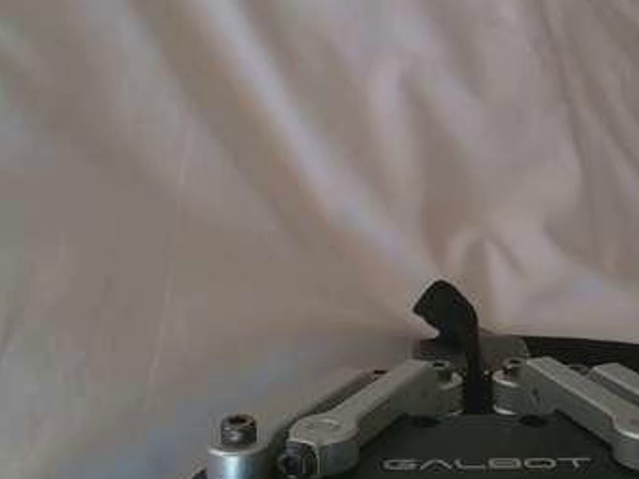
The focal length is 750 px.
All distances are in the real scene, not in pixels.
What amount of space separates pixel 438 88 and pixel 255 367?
0.155m

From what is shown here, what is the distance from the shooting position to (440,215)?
23.8cm

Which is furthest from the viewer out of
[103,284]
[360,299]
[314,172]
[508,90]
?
[508,90]

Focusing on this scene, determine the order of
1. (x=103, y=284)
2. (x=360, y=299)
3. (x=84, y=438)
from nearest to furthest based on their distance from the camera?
(x=84, y=438)
(x=103, y=284)
(x=360, y=299)

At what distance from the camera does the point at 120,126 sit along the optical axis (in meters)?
0.205

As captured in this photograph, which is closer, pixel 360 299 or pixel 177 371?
pixel 177 371

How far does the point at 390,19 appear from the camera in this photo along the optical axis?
0.996 feet

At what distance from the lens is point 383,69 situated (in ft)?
0.923

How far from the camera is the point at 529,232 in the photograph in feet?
0.817

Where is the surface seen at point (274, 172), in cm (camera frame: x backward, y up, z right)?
(-22.0, 2.0, -1.2)

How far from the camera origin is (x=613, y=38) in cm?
38.8

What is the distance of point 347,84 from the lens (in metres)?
0.267

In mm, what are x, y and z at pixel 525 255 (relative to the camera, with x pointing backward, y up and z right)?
(-240, -5, 68)

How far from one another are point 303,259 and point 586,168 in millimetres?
146

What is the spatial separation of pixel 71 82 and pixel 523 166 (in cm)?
15.7

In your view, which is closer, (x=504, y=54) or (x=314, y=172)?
(x=314, y=172)

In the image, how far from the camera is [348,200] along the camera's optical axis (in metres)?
0.226

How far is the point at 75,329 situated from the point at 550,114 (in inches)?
8.33

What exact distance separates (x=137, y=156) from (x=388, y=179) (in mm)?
80

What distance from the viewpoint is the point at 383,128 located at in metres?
0.259

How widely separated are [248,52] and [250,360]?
121 mm

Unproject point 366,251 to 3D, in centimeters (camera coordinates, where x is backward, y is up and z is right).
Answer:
(-21.3, -0.3, 1.4)

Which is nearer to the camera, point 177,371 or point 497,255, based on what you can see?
point 177,371
